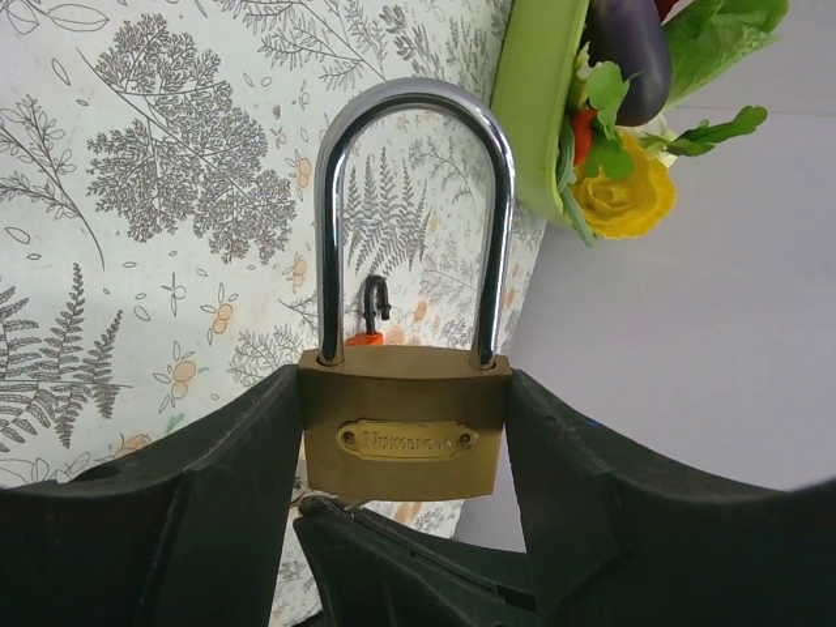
Picture-wise, is the brass padlock up or down from the steel shackle?
down
At a 0.09 m opening, is the brass padlock too wide for the gripper fingers? Write 1 for yes and 0 for no.
0
